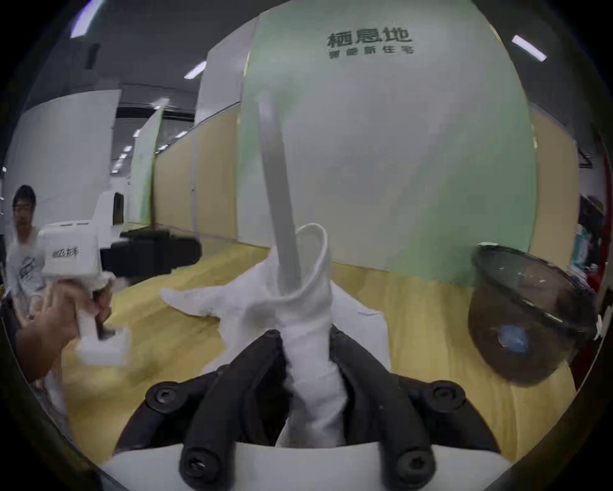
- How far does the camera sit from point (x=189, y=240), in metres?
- Estimated at 0.195 m.
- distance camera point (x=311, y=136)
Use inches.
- It's 20.8 in away.
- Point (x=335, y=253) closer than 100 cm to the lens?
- Yep.
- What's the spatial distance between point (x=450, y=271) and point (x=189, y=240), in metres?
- That's roughly 0.629 m.
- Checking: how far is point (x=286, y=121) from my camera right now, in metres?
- 0.551 m, roughly.
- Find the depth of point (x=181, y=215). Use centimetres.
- Somewhere near 105.7 cm.
